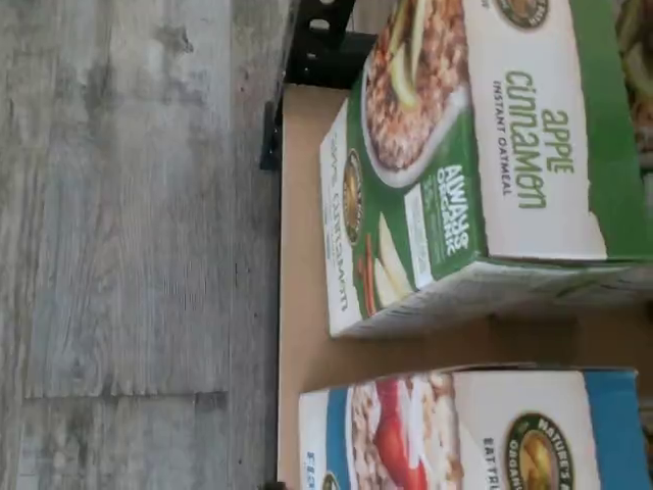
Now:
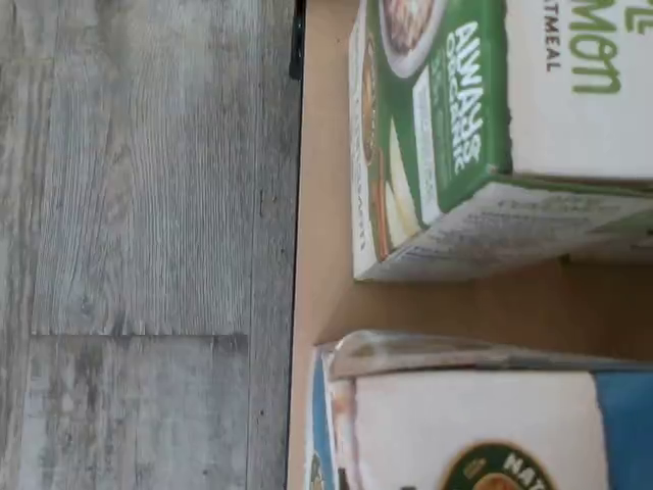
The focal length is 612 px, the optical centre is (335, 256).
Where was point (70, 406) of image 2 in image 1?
[62, 464]
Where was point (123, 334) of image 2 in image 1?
[112, 394]
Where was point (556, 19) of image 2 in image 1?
[507, 165]
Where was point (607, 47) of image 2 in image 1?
[537, 181]
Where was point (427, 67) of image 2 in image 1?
[418, 184]
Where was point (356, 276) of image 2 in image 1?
[333, 333]
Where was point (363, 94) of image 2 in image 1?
[345, 191]
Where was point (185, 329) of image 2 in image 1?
[169, 388]
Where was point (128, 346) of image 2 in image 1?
[116, 406]
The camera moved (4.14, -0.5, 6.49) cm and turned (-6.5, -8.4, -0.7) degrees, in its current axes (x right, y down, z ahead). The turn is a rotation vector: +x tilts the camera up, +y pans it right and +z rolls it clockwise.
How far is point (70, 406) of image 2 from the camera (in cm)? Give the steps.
Same point in image 1: (62, 464)
Lens distortion: small
Corrected for the turn = (62, 464) rotated by (6.5, 8.4, 0.7) degrees = (168, 378)
Disparity in x = 168 - 70 = 98 px
Pixels from centre = 168 - 335 = -167 px
Depth = (focal length × move right - pixels from centre × move ahead) / disparity = (612 × 4.14 - (-167) × 6.49) / 98 = (2533.68 - (-1083.83)) / 98 = 3617.51 / 98 = 36.9 cm
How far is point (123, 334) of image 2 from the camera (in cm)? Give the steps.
Same point in image 1: (112, 394)
Lens distortion: small
Corrected for the turn = (112, 394) rotated by (6.5, 8.4, 0.7) degrees = (211, 316)
Disparity in x = 211 - 123 = 88 px
Pixels from centre = 211 - 335 = -124 px
Depth = (focal length × move right - pixels from centre × move ahead) / disparity = (612 × 4.14 - (-124) × 6.49) / 88 = (2533.68 - (-804.76)) / 88 = 3338.44 / 88 = 37.9 cm
